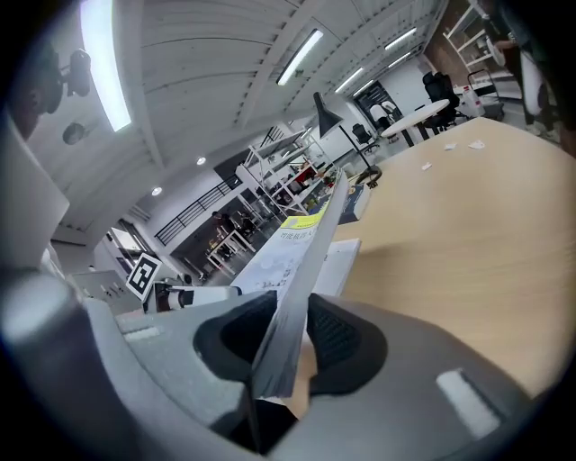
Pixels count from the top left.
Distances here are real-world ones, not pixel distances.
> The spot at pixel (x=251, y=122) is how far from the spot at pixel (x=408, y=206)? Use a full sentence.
A string stretched from the spot at pixel (x=408, y=206) to the spot at pixel (x=251, y=122) would measure 388.8cm.
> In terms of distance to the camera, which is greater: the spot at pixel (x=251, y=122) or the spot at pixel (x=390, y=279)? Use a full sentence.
Of the spot at pixel (x=251, y=122) and the spot at pixel (x=390, y=279), the more remote from the camera is the spot at pixel (x=251, y=122).
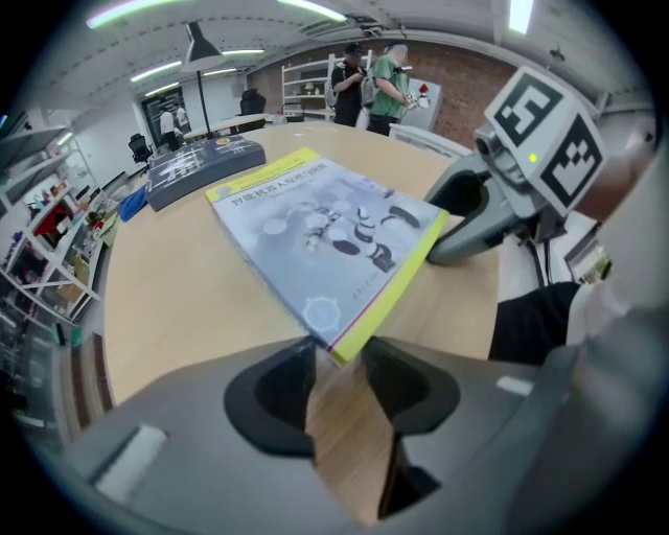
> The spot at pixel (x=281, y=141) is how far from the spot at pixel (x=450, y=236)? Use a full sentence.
A string stretched from the spot at pixel (x=450, y=236) to the spot at pixel (x=281, y=141) would measure 53.4cm.
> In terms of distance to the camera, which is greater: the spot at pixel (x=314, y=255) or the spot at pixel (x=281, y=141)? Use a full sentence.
Of the spot at pixel (x=314, y=255) and the spot at pixel (x=281, y=141), the more remote from the camera is the spot at pixel (x=281, y=141).
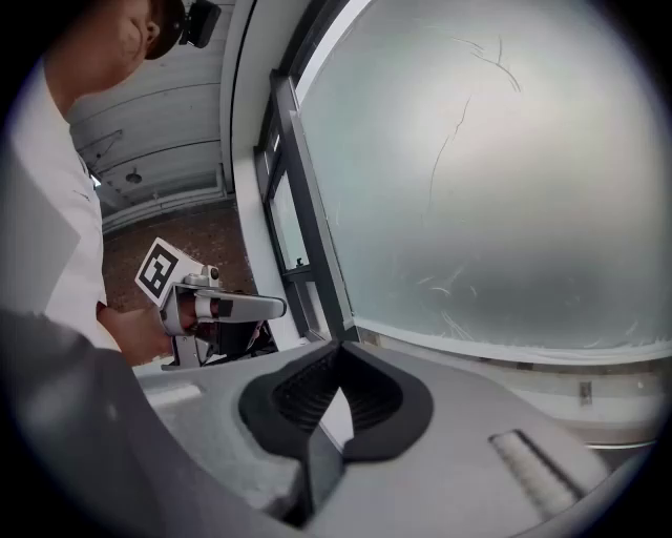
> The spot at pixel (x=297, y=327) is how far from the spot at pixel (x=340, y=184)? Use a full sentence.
A string stretched from the spot at pixel (x=340, y=184) to the spot at pixel (x=297, y=327) would measure 138.4cm.
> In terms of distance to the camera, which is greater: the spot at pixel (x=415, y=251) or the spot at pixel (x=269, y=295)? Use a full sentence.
Of the spot at pixel (x=415, y=251) and the spot at pixel (x=269, y=295), the more remote from the camera is the spot at pixel (x=269, y=295).
